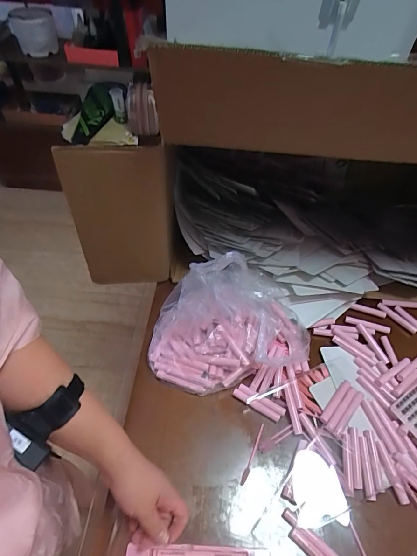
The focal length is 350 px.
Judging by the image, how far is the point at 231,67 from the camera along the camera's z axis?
0.371 m

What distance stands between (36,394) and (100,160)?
335mm

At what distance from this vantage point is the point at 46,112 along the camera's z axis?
2037mm

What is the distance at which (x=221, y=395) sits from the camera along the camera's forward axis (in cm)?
61.3

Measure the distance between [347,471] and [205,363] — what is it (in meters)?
0.277

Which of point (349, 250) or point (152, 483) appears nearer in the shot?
point (152, 483)

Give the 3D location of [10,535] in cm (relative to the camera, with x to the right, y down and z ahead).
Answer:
(-15.8, 20.6, 27.9)

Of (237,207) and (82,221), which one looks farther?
(237,207)

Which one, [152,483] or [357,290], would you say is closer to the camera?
[152,483]

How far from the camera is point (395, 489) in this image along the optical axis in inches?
20.60

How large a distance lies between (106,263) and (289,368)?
0.389m

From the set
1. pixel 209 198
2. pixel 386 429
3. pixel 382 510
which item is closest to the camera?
pixel 382 510

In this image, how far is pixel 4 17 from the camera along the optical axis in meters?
1.820

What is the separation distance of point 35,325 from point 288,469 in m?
0.424

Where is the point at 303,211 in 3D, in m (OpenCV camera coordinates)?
(0.205, -0.143, 0.749)

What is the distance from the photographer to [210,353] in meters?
0.627

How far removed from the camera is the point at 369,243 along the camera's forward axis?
75.9 centimetres

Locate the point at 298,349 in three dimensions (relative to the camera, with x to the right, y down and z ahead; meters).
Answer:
(0.153, 0.122, 0.592)

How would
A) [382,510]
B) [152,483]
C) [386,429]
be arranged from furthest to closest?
[386,429] → [382,510] → [152,483]

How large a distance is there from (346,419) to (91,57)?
6.054 ft

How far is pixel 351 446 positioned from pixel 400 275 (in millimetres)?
354

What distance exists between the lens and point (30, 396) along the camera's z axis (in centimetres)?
38.3

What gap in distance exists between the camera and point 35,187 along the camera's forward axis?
2204mm
